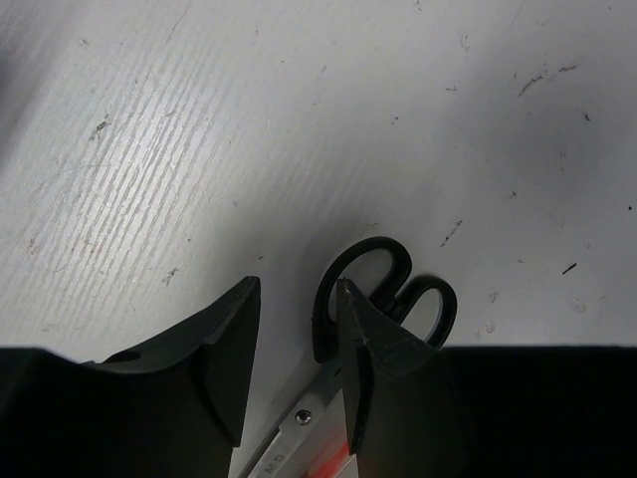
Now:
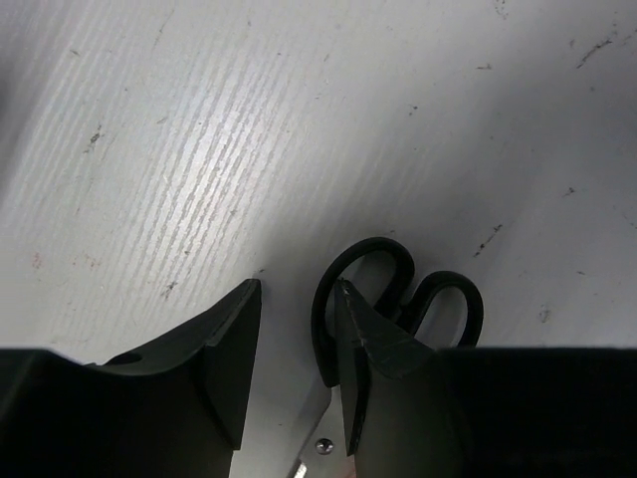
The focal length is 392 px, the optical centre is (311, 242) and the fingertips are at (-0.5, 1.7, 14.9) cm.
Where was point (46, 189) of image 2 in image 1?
[46, 174]
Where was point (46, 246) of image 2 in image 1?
[42, 232]
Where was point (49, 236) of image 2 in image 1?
[47, 222]
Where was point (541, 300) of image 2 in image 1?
[491, 284]
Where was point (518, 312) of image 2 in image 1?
[473, 294]
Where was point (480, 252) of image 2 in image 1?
[445, 243]
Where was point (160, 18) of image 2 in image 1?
[173, 17]
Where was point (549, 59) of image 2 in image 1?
[499, 86]
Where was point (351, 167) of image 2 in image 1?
[342, 166]
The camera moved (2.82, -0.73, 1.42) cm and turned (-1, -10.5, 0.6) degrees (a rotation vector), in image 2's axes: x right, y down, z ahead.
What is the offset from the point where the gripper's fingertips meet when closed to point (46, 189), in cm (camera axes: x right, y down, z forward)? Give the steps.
In image 1: (46, 174)
Lens distortion: small
With the camera's turn undone = (46, 174) rotated by (1, 10.5, -0.6) degrees = (139, 176)
Disparity in x = 139 − 46 = 93 px
Pixels from centre = 139 − 311 = -172 px
Depth = (focal length × move right − pixels from centre × move ahead) ÷ disparity = (392 × 2.82 − (-172) × 1.42) ÷ 93 = (1105.44 − (-244.24)) ÷ 93 = 1349.68 ÷ 93 = 14.5 cm
Right of the camera = (x − centre x) × depth ÷ focal length = (46 − 311) × 14.5 ÷ 392 = -9.8 cm
Down from the camera = (y − centre y) × depth ÷ focal length = (189 − 242) × 14.5 ÷ 392 = -2.0 cm
Offset = (right, down, depth) − fingertips = (-9.8, -2.0, 14.5) − (-0.5, 1.7, 14.9) = (-9.3, -3.7, -0.4) cm
Between the fingers? no
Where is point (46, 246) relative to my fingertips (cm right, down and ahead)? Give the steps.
In image 1: (42, 232)
Lens distortion: small
With the camera's turn undone = (42, 232) rotated by (1, 10.5, -0.6) degrees = (137, 229)
Disparity in x = 137 − 46 = 91 px
Pixels from centre = 137 − 311 = -174 px
Depth = (focal length × move right − pixels from centre × move ahead) ÷ disparity = (392 × 2.82 − (-174) × 1.42) ÷ 91 = (1105.44 − (-247.08)) ÷ 91 = 1352.52 ÷ 91 = 14.9 cm
Right of the camera = (x − centre x) × depth ÷ focal length = (46 − 311) × 14.9 ÷ 392 = -10.1 cm
Down from the camera = (y − centre y) × depth ÷ focal length = (246 − 242) × 14.9 ÷ 392 = 0.2 cm
Offset = (right, down, depth) − fingertips = (-10.1, 0.2, 14.9) − (-0.5, 1.7, 14.9) = (-9.6, -1.5, 0.0) cm
Between the fingers? no
